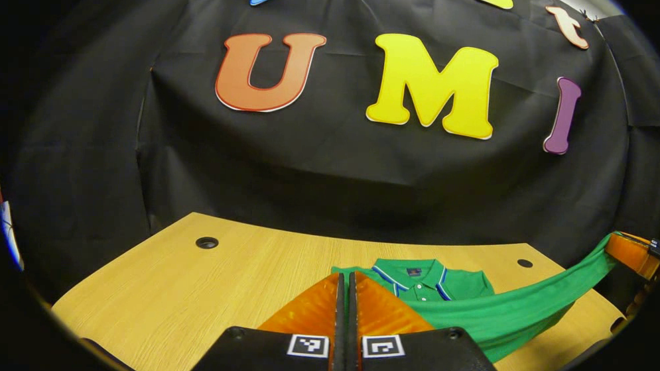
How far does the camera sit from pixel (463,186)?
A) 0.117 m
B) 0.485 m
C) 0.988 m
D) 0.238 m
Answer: B
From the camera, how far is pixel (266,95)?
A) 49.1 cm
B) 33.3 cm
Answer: A
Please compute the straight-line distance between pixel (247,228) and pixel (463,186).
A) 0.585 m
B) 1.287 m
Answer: A
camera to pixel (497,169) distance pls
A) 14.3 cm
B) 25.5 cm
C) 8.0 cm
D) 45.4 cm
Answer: D
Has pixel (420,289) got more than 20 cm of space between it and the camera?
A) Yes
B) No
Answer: A
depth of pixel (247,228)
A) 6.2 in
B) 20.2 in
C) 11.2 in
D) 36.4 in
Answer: B
